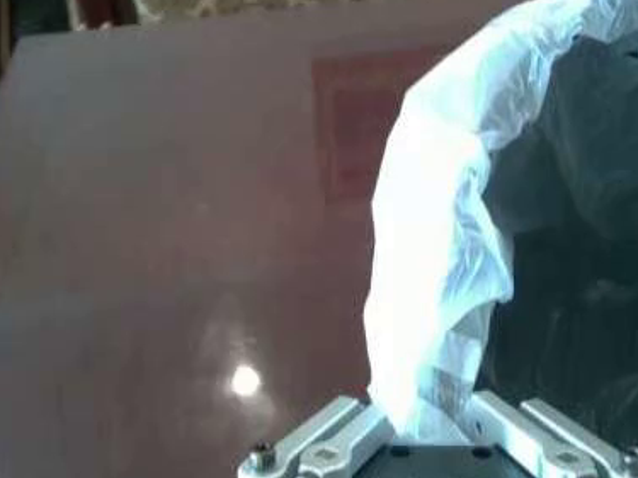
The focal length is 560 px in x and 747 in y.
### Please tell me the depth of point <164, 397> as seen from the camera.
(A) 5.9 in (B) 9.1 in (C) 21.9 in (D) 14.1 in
C

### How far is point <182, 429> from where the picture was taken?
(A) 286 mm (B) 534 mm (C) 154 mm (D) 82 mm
B

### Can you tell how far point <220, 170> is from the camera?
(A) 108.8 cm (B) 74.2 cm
B

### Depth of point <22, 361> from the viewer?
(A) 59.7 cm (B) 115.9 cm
A

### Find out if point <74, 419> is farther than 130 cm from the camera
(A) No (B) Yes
A

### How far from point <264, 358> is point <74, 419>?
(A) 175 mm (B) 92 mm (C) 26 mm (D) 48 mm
A

